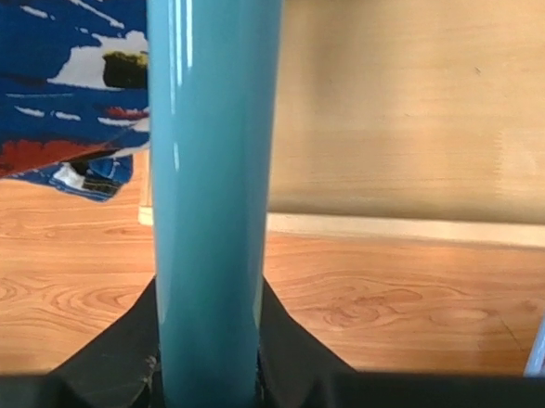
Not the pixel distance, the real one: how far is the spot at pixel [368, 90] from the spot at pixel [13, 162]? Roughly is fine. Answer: 0.36 meters
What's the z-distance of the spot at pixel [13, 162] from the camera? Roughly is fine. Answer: 0.24 meters
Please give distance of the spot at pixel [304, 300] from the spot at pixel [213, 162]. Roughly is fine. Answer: 0.48 meters
